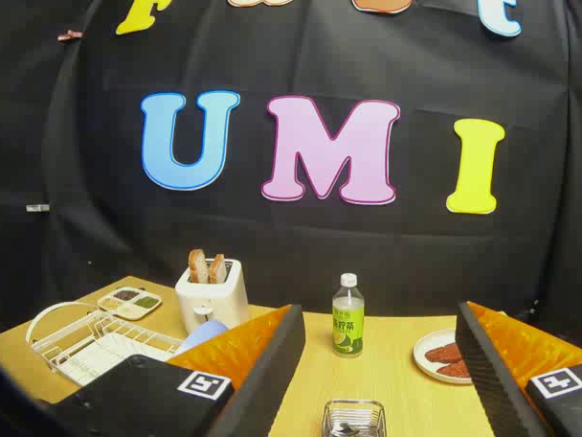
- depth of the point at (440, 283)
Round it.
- Roughly 79 cm from the viewpoint.
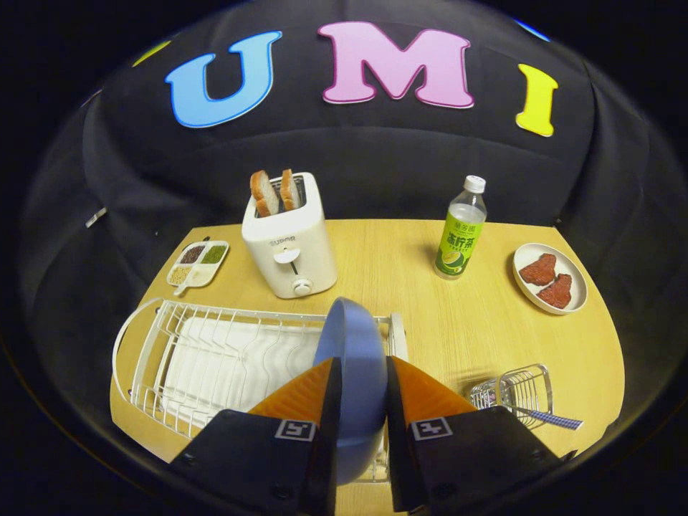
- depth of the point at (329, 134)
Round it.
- Roughly 45 cm from the viewpoint.
